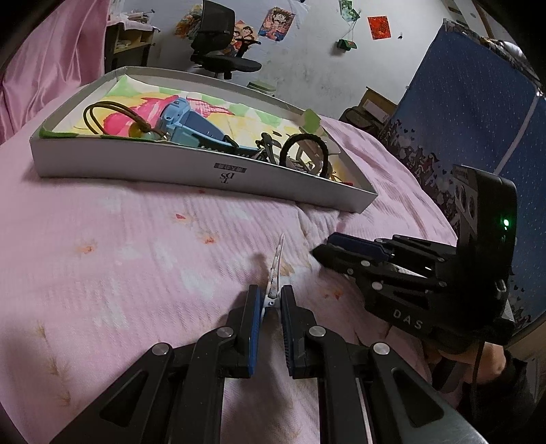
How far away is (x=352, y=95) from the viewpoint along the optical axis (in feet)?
6.464

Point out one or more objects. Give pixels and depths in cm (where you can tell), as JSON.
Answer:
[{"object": "silver hair clip", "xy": [275, 266], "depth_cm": 13.0}, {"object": "blue panel", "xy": [478, 120]}]

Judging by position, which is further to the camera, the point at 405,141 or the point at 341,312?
the point at 405,141

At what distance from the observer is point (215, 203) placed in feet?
0.481

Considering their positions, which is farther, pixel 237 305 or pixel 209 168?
pixel 209 168

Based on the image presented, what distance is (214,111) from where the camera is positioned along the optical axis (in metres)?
0.243

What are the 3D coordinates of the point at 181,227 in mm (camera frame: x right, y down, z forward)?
(-55, -6, 122)

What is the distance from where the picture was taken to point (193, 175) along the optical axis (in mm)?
136

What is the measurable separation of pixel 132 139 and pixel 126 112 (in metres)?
0.030

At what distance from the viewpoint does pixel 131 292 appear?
0.266 feet

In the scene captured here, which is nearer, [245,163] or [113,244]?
[113,244]

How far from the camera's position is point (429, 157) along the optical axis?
85.3cm

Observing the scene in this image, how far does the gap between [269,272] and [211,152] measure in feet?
0.280

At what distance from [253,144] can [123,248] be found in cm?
18.1

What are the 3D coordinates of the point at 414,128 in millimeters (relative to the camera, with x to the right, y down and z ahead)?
(861, -651, 908)

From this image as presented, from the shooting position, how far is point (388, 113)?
44.54 inches

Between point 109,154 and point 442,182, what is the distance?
4.169 ft

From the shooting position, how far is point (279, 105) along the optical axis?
33.3 cm
